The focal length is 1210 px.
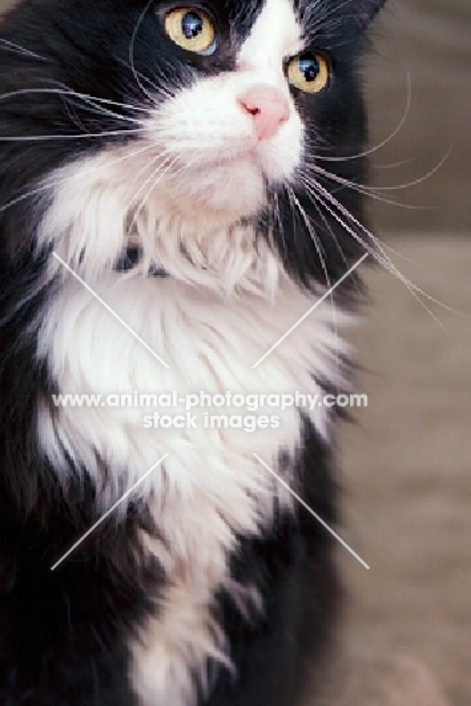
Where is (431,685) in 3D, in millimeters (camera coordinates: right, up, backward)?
(162, -275, -995)

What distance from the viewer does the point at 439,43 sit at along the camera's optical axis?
210cm

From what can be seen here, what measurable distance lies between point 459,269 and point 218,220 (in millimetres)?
1175

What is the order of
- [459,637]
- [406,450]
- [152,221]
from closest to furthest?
1. [152,221]
2. [459,637]
3. [406,450]

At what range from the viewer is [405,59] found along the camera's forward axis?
204 centimetres

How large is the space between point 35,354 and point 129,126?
14 cm

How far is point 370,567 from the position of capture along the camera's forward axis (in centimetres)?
131

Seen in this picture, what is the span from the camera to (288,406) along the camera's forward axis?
749 mm

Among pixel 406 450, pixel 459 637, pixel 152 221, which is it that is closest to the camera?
pixel 152 221

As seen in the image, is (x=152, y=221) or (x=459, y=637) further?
(x=459, y=637)

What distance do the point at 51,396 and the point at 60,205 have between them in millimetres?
112

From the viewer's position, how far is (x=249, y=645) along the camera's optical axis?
83 centimetres

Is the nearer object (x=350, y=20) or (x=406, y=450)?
(x=350, y=20)

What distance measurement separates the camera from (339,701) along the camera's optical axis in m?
0.95

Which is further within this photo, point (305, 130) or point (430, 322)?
point (430, 322)

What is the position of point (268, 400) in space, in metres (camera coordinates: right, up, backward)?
(0.02, -0.03, -0.74)

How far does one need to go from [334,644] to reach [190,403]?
35 cm

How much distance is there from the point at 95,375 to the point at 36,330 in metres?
0.04

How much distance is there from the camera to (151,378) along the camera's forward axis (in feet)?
2.31

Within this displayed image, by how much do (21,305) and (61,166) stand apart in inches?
3.3

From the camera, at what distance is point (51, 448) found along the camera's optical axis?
709mm

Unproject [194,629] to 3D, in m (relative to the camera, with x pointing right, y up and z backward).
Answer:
(-0.03, -0.19, -0.81)

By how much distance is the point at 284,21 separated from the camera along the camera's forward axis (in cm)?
72
